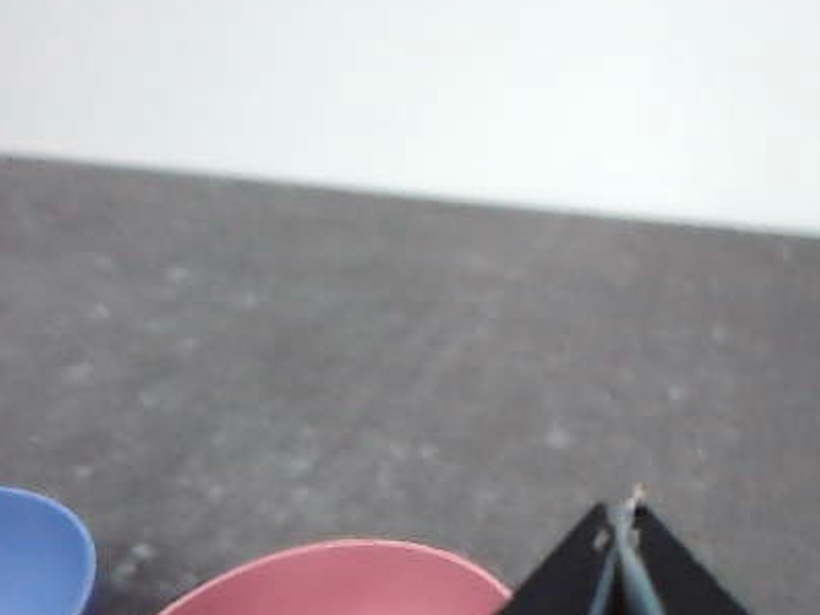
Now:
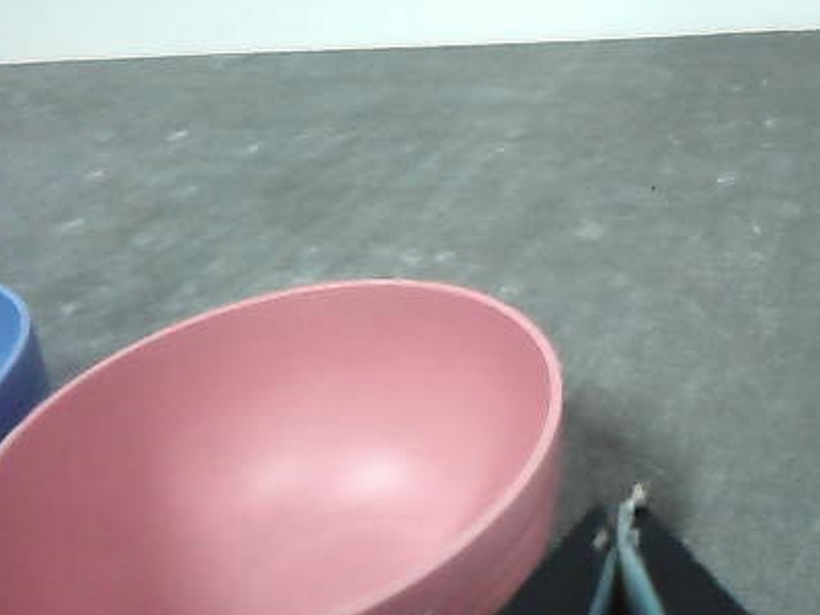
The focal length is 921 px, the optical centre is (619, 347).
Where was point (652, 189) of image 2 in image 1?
[613, 397]
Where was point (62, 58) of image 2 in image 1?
[57, 157]
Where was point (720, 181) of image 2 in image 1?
[672, 395]
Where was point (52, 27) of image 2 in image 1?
[52, 129]
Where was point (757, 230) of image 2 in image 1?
[701, 455]
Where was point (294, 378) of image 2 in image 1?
[315, 614]
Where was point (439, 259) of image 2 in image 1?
[424, 454]
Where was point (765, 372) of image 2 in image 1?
hidden
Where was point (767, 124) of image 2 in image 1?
[715, 334]
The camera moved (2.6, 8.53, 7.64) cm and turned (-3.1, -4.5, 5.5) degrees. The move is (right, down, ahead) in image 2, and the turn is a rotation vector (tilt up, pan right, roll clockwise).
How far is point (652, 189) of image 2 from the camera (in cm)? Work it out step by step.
Same point in image 1: (613, 397)
Lens distortion: small
Without the rotation = (613, 397) rotated by (3.1, 4.5, -5.5) degrees = (688, 344)
Disparity in y = 344 - 189 = 155 px
Pixels from centre = 344 - 347 = -3 px
Depth = (focal length * move down - pixels from centre * move ahead) / disparity = (921 * 8.53 - (-3) * 7.64) / 155 = (7856.13 - (-22.92)) / 155 = 7879.05 / 155 = 50.8 cm
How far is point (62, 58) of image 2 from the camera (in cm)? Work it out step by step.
Same point in image 1: (57, 157)
Lens distortion: small
Without the rotation = (57, 157) rotated by (3.1, 4.5, -5.5) degrees = (129, 164)
Disparity in y = 164 - 58 = 106 px
Pixels from centre = 164 - 347 = -183 px
Depth = (focal length * move down - pixels from centre * move ahead) / disparity = (921 * 8.53 - (-183) * 7.64) / 106 = (7856.13 - (-1398.12)) / 106 = 9254.25 / 106 = 87.3 cm
